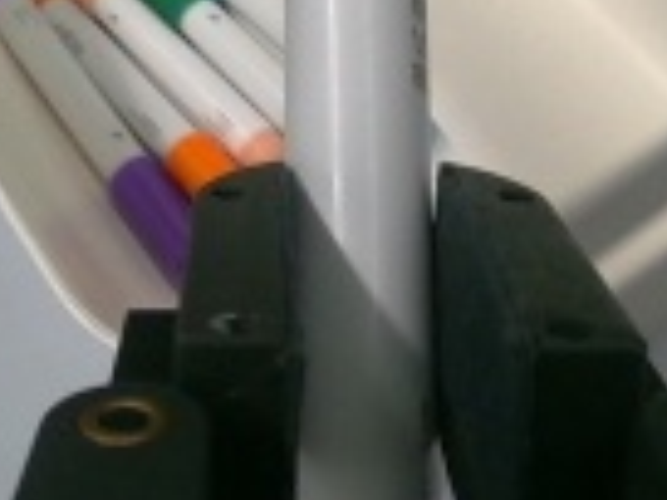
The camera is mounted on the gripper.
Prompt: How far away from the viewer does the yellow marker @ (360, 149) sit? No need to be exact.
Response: Roughly 10 cm.

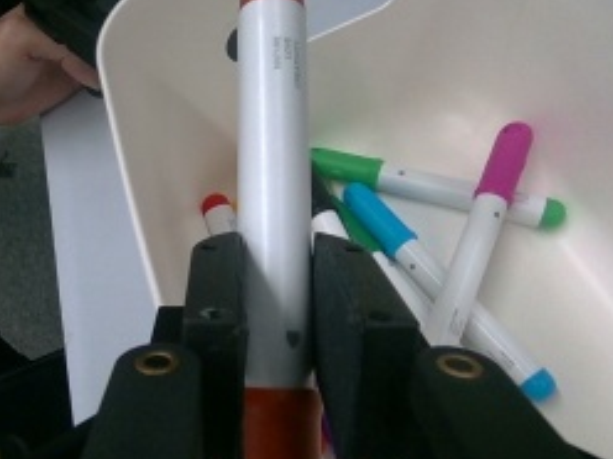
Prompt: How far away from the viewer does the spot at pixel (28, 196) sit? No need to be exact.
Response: Roughly 120 cm.

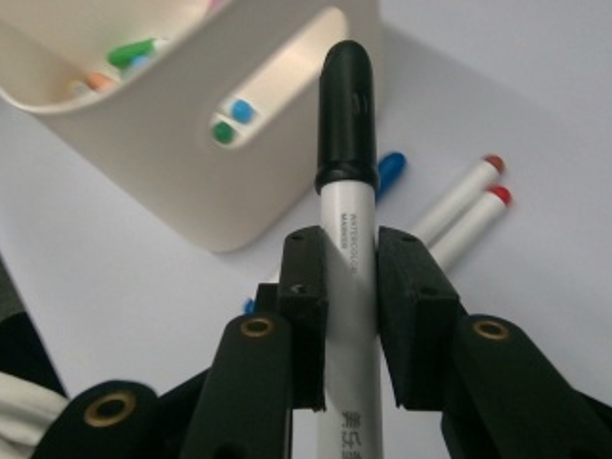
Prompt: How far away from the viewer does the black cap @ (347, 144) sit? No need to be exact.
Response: Roughly 10 cm.

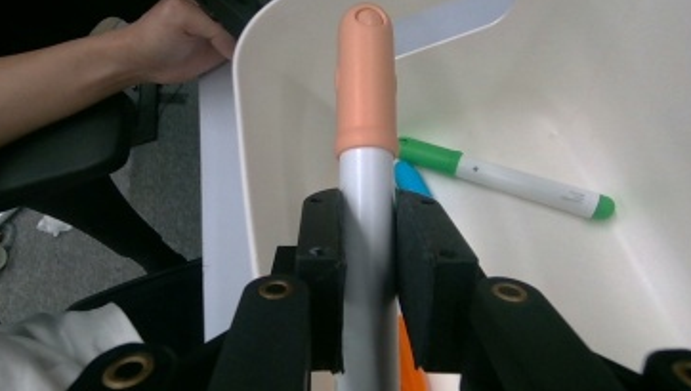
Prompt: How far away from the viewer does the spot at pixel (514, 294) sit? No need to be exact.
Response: Roughly 7 cm.

